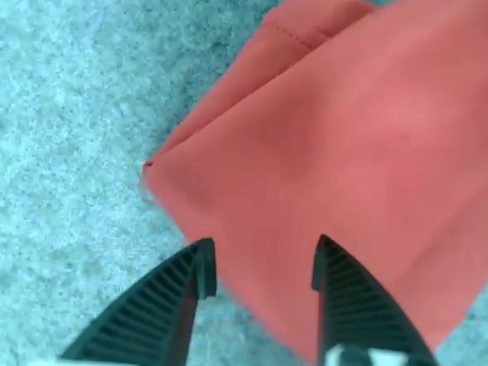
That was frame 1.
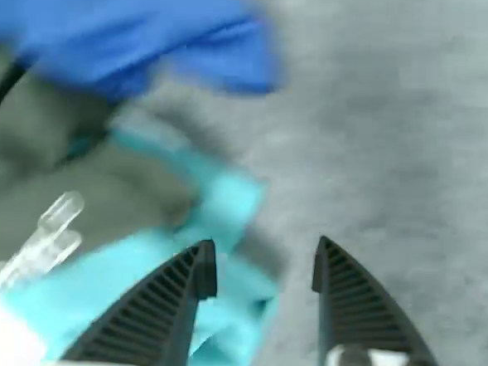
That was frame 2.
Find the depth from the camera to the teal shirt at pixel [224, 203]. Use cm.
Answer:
That's 24.8 centimeters.
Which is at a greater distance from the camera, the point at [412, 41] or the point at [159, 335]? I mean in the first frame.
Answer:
The point at [412, 41] is further.
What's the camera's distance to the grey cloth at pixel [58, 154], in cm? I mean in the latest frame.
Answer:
Somewhere near 18.9 centimeters.
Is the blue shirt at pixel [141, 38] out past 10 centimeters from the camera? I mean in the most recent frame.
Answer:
Yes.
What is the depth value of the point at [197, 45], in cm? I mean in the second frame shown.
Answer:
The depth is 22.1 centimeters.
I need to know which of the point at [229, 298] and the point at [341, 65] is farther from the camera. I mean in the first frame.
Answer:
The point at [229, 298] is farther.
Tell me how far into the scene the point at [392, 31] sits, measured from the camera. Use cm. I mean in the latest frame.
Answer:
The camera is 25.1 centimeters from the point at [392, 31].
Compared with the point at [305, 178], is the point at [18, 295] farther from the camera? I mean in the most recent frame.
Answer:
No.
